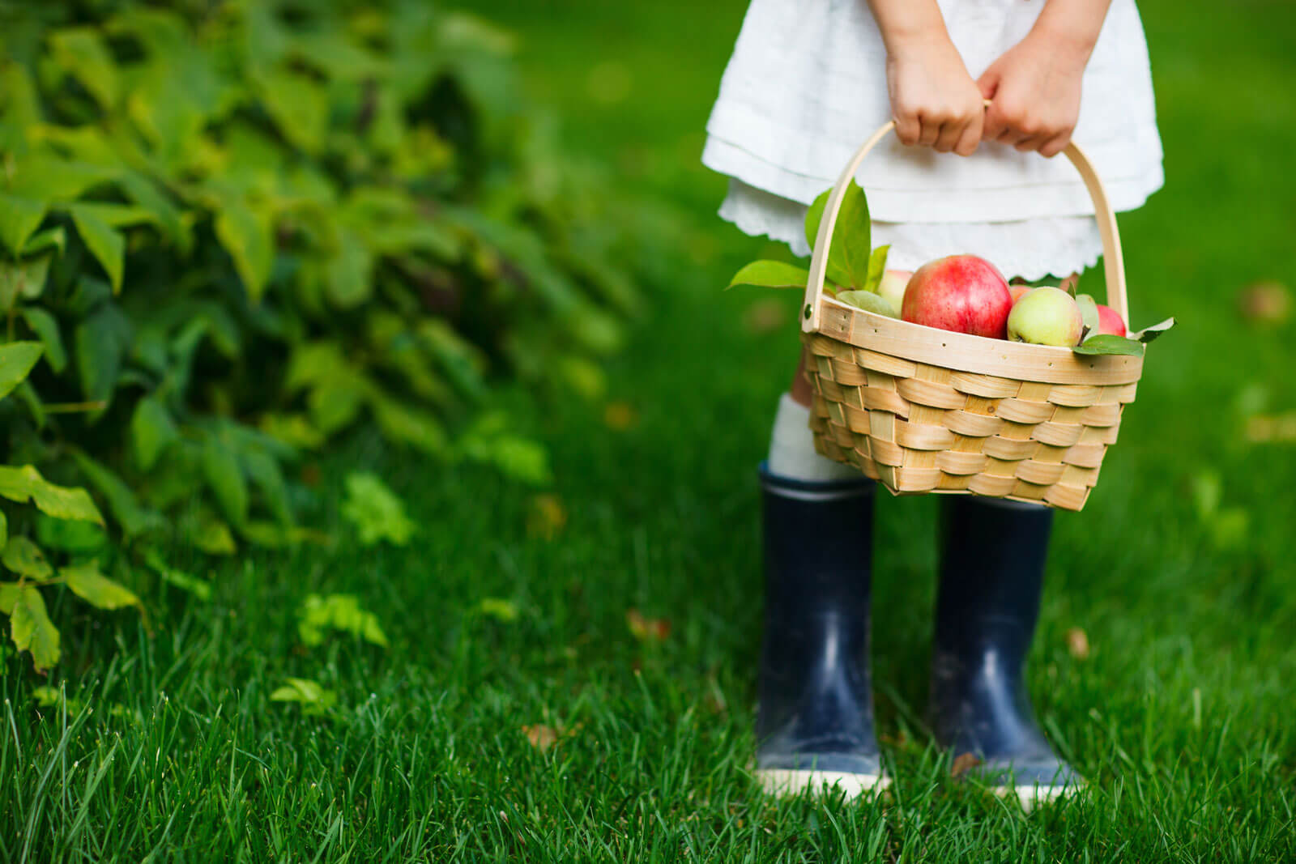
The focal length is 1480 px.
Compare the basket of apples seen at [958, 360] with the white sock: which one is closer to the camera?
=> basket of apples
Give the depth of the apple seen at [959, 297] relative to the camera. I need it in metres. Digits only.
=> 0.989
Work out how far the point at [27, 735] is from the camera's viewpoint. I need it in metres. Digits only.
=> 1.049
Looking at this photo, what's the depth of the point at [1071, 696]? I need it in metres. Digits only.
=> 1.278
